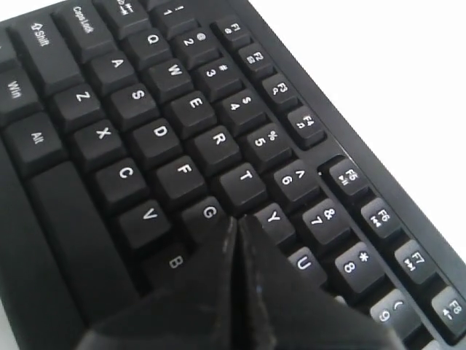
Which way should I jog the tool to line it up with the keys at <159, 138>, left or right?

My answer: left.

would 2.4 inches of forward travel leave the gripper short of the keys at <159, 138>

No.

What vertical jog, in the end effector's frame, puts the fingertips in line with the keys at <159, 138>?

Go 1.3 inches up.

